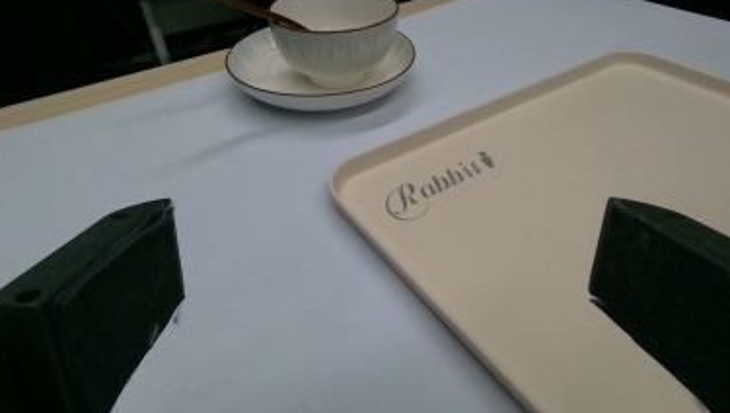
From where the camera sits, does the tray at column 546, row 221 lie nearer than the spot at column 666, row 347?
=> no
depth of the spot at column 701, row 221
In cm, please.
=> about 27.7 centimeters
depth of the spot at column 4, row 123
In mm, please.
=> about 413 millimeters
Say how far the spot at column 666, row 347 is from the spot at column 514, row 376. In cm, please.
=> about 13.8 centimeters
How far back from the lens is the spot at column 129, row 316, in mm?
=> about 70 millimeters
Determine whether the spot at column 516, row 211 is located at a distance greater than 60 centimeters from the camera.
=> no
